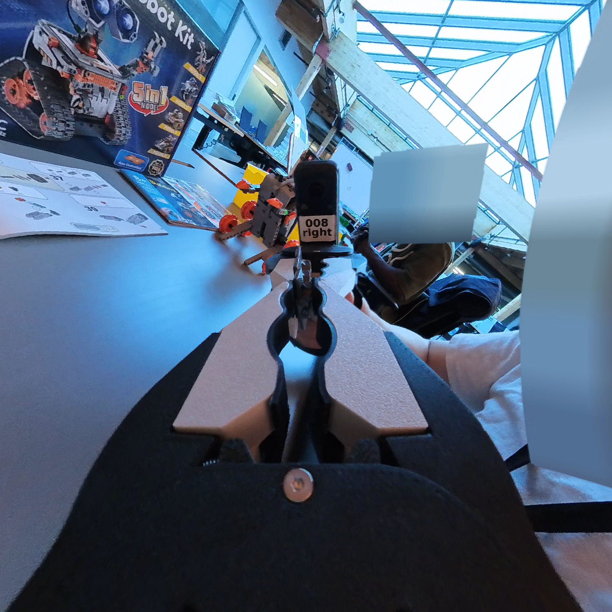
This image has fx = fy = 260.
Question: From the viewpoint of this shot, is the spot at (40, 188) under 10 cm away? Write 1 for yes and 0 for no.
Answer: 0

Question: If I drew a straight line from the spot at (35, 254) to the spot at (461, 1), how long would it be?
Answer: ~7796 mm

